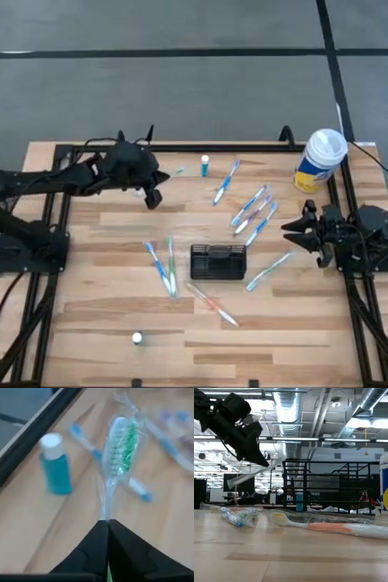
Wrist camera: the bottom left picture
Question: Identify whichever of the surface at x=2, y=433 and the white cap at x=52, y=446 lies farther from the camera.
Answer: The surface at x=2, y=433 is further.

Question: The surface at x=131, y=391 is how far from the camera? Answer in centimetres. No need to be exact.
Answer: Estimated at 46 centimetres.

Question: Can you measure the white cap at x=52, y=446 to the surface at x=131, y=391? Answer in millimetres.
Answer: Approximately 298 millimetres.

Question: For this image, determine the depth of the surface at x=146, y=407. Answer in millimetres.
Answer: Estimated at 425 millimetres.

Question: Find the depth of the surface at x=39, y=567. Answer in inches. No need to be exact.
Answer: Roughly 9 inches.

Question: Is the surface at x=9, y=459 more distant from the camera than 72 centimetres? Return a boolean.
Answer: False

